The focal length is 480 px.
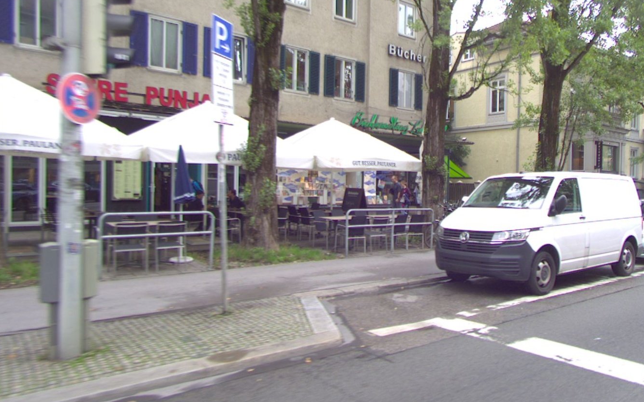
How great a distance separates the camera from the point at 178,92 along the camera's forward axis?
1609cm

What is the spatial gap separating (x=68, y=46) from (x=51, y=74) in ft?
33.6

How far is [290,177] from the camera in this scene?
18.8 meters

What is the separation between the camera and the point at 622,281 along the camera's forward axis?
800 cm

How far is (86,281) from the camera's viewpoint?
7.56m

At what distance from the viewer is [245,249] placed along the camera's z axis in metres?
10.2

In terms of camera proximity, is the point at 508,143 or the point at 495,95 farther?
the point at 495,95

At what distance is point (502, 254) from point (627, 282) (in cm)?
282

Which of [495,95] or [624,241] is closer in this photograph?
[624,241]

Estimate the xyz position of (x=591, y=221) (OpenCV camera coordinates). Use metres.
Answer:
(4.65, 0.33, 7.85)

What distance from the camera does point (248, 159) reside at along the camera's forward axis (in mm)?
10258

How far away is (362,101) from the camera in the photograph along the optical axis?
66.2 ft

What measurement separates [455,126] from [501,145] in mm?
4162

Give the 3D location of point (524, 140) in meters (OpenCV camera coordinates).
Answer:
(12.44, -3.59, 28.37)

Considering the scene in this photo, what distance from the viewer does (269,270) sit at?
8.68m

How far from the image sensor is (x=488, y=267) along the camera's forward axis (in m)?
7.06

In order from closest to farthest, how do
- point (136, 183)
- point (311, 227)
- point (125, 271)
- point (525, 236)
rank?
1. point (525, 236)
2. point (125, 271)
3. point (311, 227)
4. point (136, 183)

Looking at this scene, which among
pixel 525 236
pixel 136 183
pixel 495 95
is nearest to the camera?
pixel 525 236

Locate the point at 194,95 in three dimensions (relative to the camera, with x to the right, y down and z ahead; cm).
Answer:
(-380, -306, 1496)

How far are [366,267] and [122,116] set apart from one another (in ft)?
31.6

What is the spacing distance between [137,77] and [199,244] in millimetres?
6478

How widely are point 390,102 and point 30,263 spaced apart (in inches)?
594

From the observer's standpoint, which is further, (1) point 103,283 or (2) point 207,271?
(2) point 207,271
